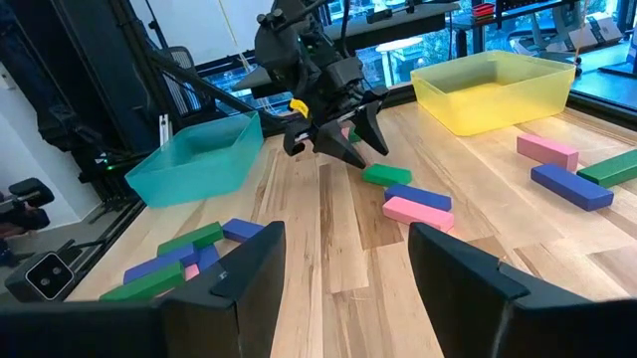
Operator: If the gripper stays put, must the blue block near (591,197) move to the right to align with it?
Robot: no
Operator: If the robot picked up the pink block near (544,150), which horizontal direction would it need to carry it to reach the purple-blue block near (184,255)?
Robot: left
Operator: Answer down or up: on screen, which way is the purple-blue block near (184,255) from the pink block near (544,150)?
Robot: down
Operator: In screen terms, is the blue block near (591,197) up or down from the purple-blue block near (184,255)?
Robot: up
